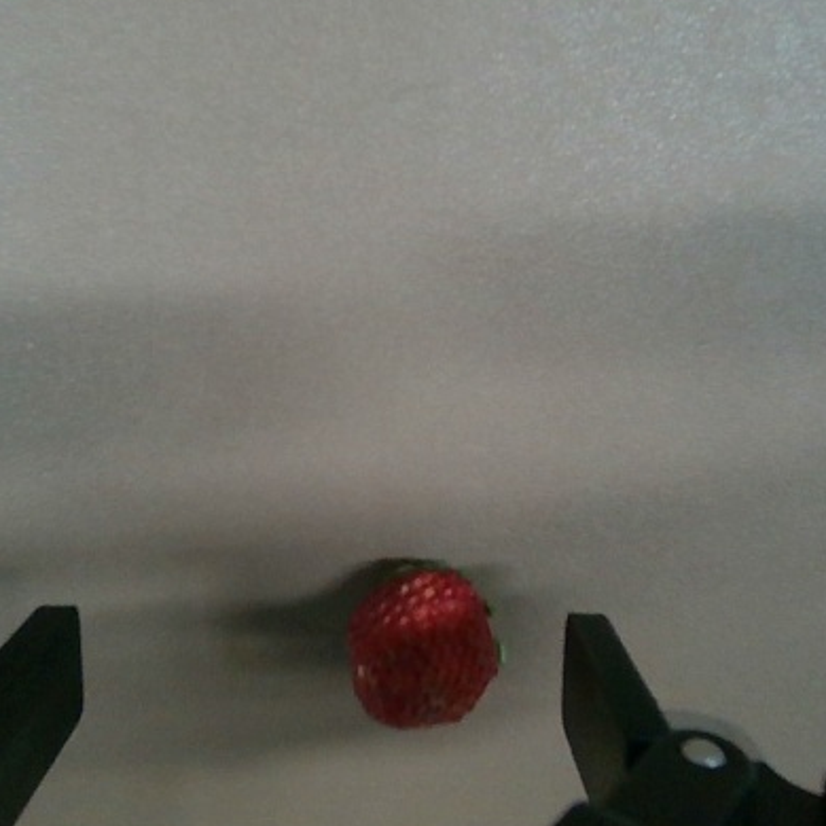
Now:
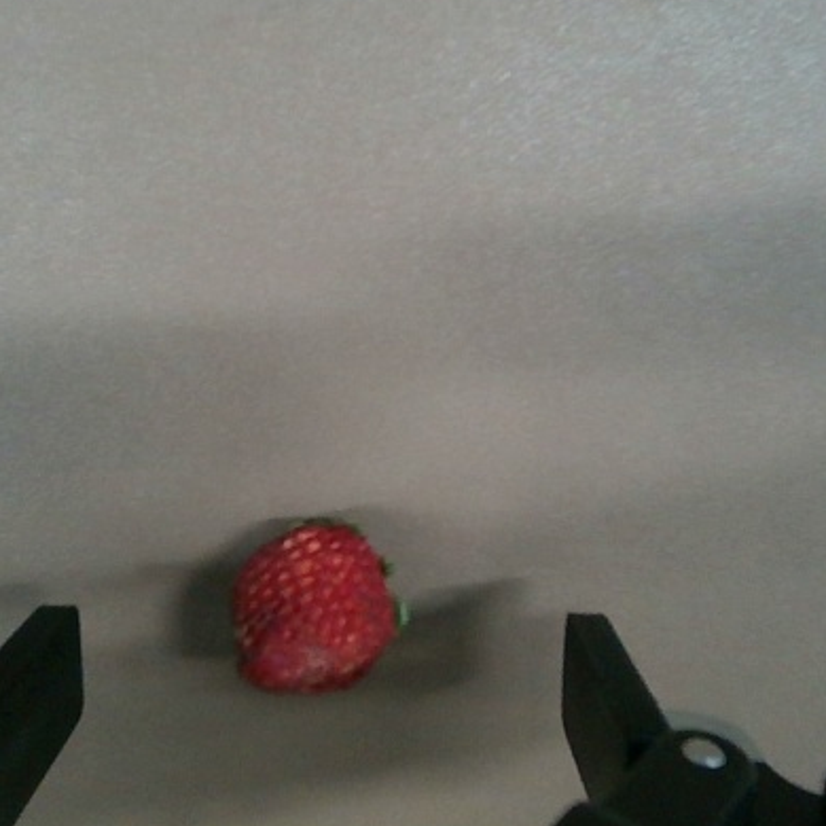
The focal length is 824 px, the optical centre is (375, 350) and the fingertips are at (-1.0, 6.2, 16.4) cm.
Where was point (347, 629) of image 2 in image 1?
[460, 670]
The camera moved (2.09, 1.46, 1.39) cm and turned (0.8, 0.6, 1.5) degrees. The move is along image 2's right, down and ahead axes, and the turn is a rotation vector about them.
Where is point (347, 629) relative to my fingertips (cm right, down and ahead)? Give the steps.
Match in image 1: (460, 670)
Lens distortion: small
With the camera's turn undone = (460, 670) rotated by (-0.8, -0.6, -1.5) degrees = (460, 681)
Parallax in x = 460 - 347 = 113 px
Pixels from centre = 460 - 375 = 85 px
Depth = (focal length × move right - pixels from centre × move ahead) / parallax = (824 × 2.09 - 85 × 1.39) / 113 = (1722.16 - 118.15) / 113 = 1604.01 / 113 = 14.2 cm
Right of the camera = (x - centre x) × depth / focal length = (347 - 375) × 14.2 / 824 = -0.5 cm
Down from the camera = (y - centre y) × depth / focal length = (629 - 350) × 14.2 / 824 = 4.8 cm
Offset = (right, down, depth) - fingertips = (-0.5, 4.8, 14.2) - (-1.0, 6.2, 16.4) = (0.5, -1.4, -2.2) cm
Between the fingers? maybe
